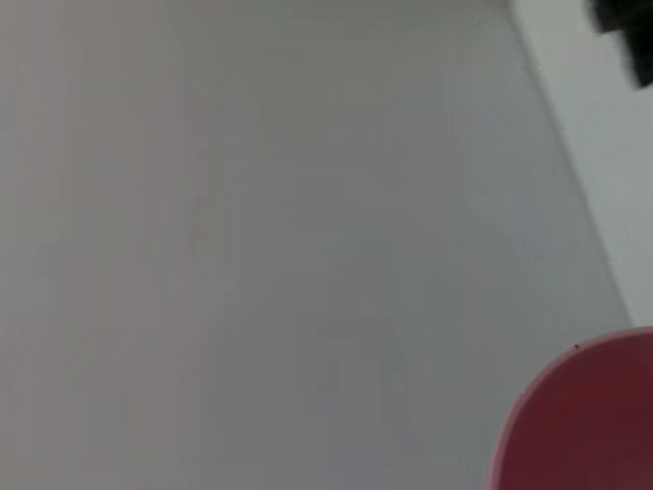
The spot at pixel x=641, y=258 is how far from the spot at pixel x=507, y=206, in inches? 4.5 inches
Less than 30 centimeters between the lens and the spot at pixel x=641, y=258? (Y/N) N
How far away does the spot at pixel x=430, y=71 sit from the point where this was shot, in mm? 617 millimeters
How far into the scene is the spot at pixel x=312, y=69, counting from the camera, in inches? 22.9 inches
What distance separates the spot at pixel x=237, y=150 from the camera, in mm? 515 millimeters
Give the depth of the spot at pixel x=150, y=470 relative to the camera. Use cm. 38.4 centimeters
